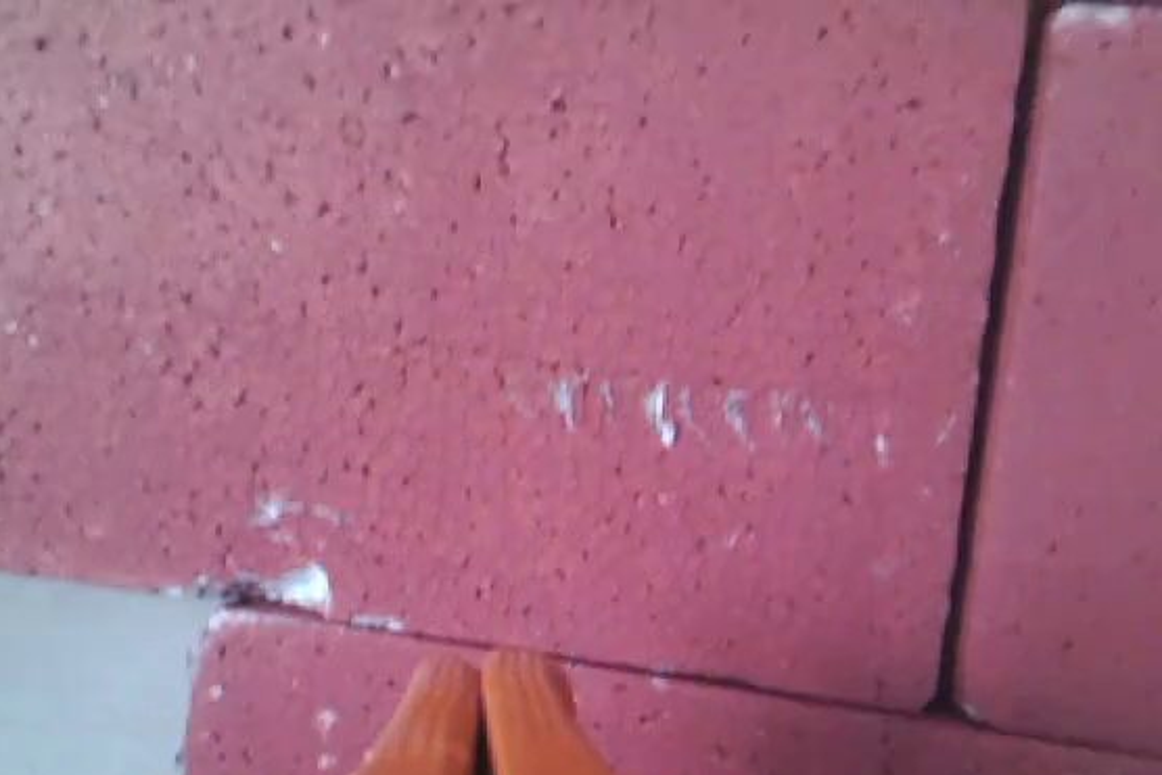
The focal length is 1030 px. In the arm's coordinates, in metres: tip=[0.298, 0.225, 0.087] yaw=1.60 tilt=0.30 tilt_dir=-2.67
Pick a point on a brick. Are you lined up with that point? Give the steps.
Brick: pixel (1062, 636)
Where the gripper would land: (522, 619)
Offset right in the image ≈ 0.086 m
Offset up in the image ≈ 0.001 m
Image right, in the arm's axes = (cos(yaw), sin(yaw)) = (cos(1.60), sin(1.60)) = (-0.029, 1.000)
Image up, in the arm's axes = (-sin(yaw), cos(yaw)) = (-1.000, -0.029)
Move = offset right × image right + offset up × image up = 0.086 × (-0.029, 1.000) + 0.001 × (-1.000, -0.029) = (-0.003, 0.086) m
New position = tip + move = (0.298, 0.225) + (-0.003, 0.086) = (0.295, 0.311) m
Distance to move = √((-0.003)² + 0.086²) = 0.086 m
Lined up (within 0.02 m)? 0.086 ≥ 0.02, so no
